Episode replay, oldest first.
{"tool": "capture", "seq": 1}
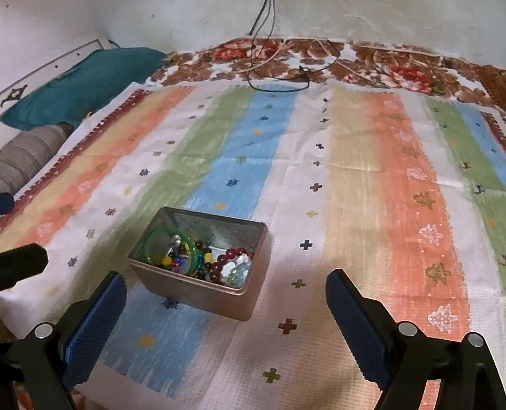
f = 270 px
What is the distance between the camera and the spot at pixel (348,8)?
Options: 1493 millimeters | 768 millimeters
768 millimeters
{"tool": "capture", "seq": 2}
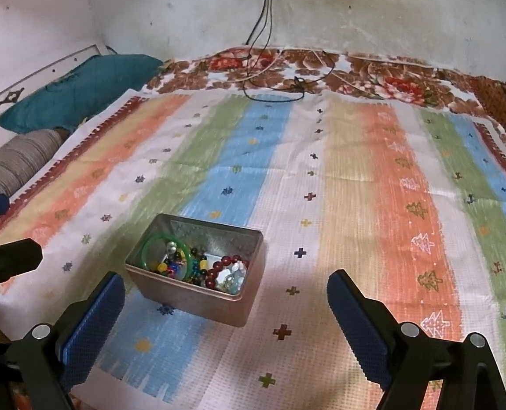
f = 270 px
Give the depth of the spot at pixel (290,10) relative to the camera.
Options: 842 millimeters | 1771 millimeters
842 millimeters
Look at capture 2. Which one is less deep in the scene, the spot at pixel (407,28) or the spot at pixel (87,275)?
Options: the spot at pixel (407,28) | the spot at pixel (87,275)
the spot at pixel (87,275)
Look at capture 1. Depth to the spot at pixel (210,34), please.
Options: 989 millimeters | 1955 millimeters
989 millimeters
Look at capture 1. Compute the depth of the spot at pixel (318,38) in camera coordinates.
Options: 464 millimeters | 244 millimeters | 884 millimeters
884 millimeters
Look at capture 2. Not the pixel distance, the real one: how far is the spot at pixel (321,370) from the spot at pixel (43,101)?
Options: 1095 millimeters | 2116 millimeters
1095 millimeters
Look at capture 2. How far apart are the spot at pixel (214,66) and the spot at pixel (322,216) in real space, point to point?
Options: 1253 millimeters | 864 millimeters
864 millimeters
